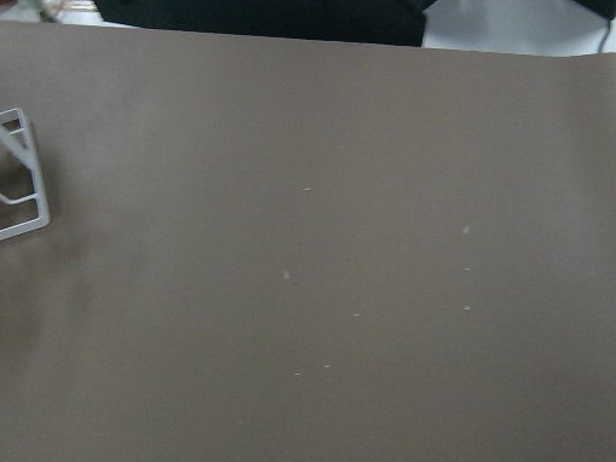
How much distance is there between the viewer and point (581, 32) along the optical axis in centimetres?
71.0

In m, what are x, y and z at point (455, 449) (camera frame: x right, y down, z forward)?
(0.112, 0.167, 0.428)

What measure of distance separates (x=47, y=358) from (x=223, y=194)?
204mm

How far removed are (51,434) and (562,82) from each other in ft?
1.83

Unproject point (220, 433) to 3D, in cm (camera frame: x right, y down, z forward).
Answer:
(-6.8, 15.8, 44.2)

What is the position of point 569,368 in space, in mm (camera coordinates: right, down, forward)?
(209, 110, 447)

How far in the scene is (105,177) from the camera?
0.54 m

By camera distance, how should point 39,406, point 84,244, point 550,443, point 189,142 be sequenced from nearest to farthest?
point 550,443
point 39,406
point 84,244
point 189,142

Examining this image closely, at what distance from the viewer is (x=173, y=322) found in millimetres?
479

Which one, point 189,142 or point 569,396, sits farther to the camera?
point 189,142

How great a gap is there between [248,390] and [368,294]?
12.6cm

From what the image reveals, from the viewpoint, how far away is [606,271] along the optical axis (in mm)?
476

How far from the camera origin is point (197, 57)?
0.59m

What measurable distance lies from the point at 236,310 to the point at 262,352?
0.140 feet

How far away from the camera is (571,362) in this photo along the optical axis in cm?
44.9

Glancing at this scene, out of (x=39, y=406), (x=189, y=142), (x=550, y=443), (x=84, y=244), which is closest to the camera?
(x=550, y=443)

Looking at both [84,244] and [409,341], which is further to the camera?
[84,244]

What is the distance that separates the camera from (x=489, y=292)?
475 millimetres

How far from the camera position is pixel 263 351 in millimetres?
465

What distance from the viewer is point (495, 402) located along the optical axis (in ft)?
1.44

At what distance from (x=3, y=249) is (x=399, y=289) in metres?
0.36

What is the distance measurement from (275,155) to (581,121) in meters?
0.29

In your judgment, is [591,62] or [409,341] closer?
[409,341]
